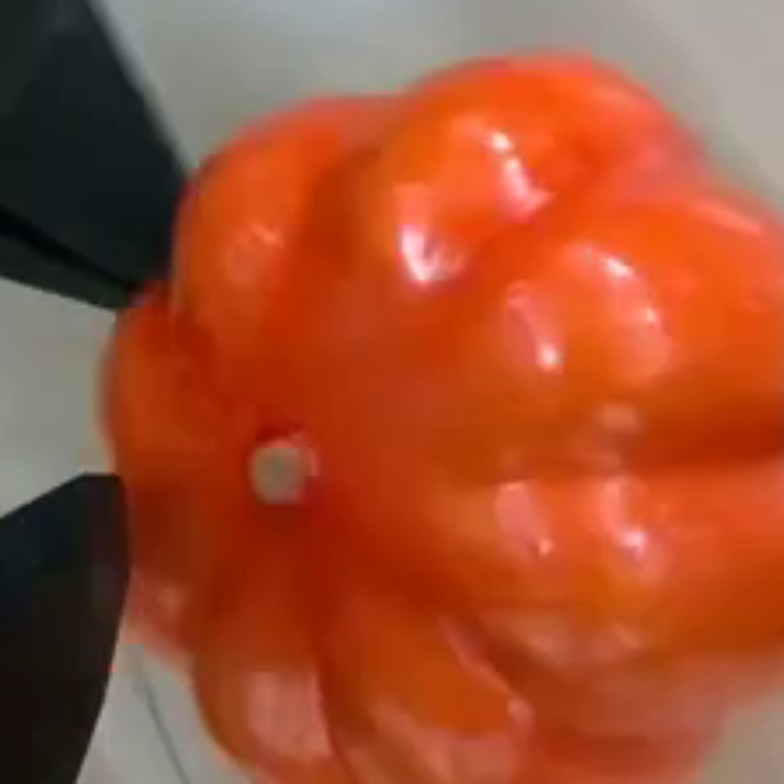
1. Set the gripper width for the orange pumpkin located at (481,369): how wide is it, in cm?
7.2
